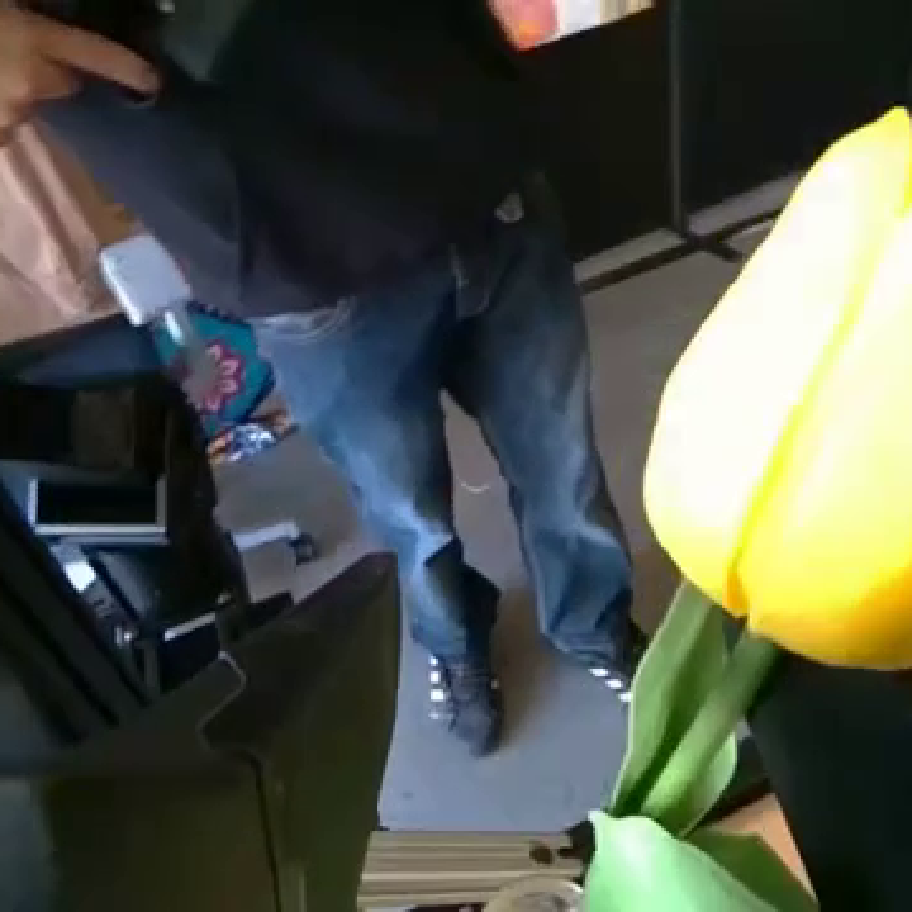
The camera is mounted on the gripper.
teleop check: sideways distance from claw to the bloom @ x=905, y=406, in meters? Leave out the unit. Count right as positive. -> +0.025
